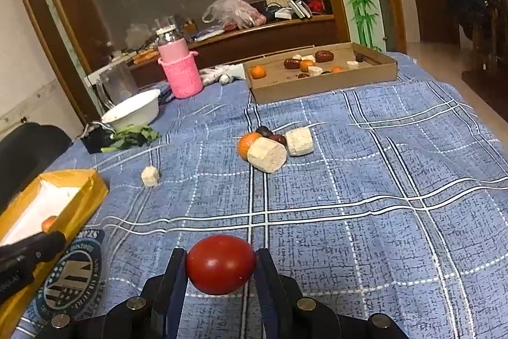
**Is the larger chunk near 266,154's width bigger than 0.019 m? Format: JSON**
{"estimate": true}

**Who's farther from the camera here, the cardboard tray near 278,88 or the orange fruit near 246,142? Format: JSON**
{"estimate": "cardboard tray"}

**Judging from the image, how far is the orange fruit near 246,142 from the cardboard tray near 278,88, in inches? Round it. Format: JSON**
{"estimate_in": 7}

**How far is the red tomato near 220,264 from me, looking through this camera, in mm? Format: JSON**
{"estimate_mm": 103}

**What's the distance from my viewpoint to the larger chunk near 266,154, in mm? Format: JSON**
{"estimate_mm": 267}

